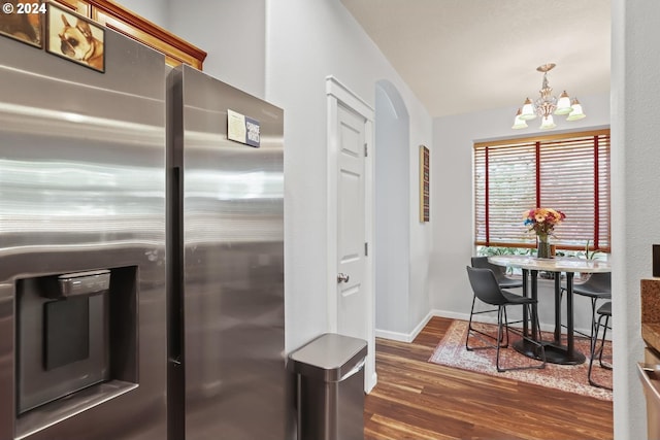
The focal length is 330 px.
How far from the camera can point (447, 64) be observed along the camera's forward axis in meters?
3.06

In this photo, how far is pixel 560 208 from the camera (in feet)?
13.0

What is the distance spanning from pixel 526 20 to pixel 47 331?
3101 mm

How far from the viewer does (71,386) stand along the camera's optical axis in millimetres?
722

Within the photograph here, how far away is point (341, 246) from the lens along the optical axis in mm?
2213

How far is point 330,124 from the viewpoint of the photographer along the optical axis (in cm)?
204

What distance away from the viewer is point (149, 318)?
828 mm

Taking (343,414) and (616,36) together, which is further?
(343,414)

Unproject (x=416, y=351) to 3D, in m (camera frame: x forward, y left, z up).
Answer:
(3.29, -0.85, -1.31)

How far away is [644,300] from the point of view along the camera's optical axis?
41.8 inches

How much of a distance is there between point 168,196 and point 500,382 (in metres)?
2.86

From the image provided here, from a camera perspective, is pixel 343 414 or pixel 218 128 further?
pixel 343 414

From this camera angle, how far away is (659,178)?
3.53ft

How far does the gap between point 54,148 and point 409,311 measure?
11.4 feet

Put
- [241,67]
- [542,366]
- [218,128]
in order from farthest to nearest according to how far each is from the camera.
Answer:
[542,366] > [241,67] > [218,128]

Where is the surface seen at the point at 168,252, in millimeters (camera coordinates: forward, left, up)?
(1011, 492, -101)

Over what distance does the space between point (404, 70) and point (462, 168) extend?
1803 millimetres

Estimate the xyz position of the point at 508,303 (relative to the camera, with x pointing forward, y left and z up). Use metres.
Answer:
(3.01, -1.62, -0.76)

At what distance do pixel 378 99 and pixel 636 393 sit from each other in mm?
3183

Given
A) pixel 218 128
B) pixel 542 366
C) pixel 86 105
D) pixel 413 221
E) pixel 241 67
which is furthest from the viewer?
pixel 413 221

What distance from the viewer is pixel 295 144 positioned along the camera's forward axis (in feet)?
5.71

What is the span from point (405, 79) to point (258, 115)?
102 inches
